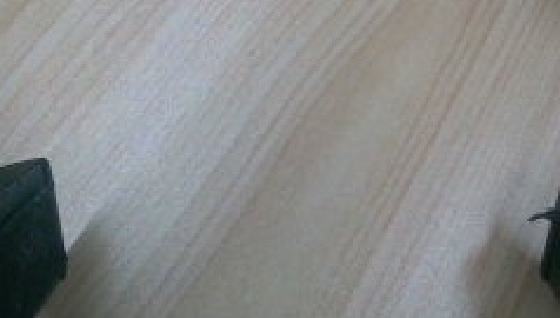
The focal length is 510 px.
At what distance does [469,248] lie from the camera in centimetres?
9.9

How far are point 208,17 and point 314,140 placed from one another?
4.0 cm

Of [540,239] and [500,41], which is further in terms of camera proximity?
[500,41]

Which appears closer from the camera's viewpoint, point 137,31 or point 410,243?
point 410,243

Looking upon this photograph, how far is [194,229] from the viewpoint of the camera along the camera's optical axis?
9.9 cm

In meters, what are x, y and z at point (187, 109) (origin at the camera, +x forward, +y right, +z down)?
(0.110, -0.020, -0.011)

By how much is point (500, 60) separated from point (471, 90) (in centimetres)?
1.1

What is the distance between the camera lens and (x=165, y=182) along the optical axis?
103mm

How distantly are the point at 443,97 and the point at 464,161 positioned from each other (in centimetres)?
1.6

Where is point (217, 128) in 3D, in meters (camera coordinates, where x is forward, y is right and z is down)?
(0.109, -0.013, -0.006)

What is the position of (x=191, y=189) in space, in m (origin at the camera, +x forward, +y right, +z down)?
(0.102, -0.018, 0.006)

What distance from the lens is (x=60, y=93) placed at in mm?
111

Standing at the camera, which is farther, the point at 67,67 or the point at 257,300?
the point at 67,67

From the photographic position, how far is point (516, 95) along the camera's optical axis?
0.377ft

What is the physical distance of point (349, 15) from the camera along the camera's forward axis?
0.12 metres

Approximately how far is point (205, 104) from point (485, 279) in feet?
0.22

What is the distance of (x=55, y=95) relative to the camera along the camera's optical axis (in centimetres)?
11.1

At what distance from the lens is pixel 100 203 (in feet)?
0.33

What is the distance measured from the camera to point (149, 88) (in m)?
0.11

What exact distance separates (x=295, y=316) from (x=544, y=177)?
0.06 meters

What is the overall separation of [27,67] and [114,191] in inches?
1.49
